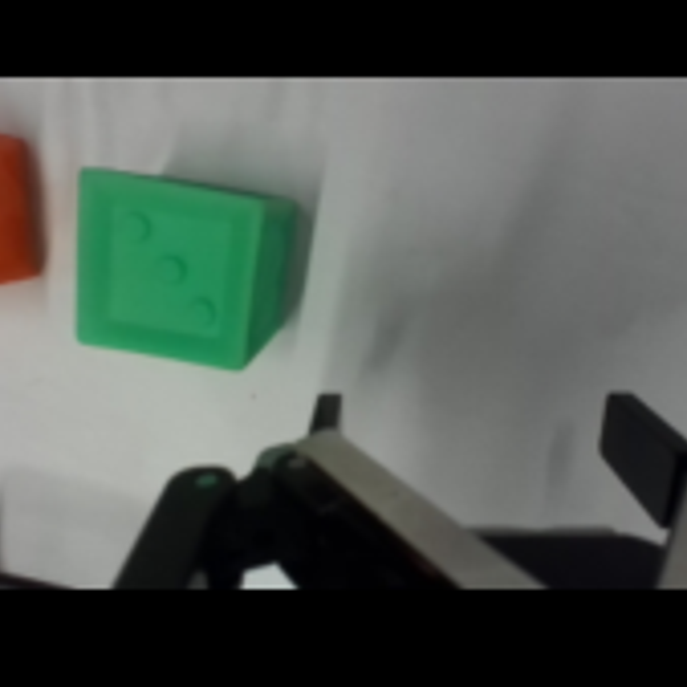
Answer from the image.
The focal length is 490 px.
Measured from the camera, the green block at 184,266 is 148 millimeters away.
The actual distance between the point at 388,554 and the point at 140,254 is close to 113 millimeters.
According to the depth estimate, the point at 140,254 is 149 millimeters from the camera.
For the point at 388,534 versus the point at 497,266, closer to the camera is the point at 388,534.
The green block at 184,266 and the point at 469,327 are 108 millimeters apart.
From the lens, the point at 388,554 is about 83 millimeters away.
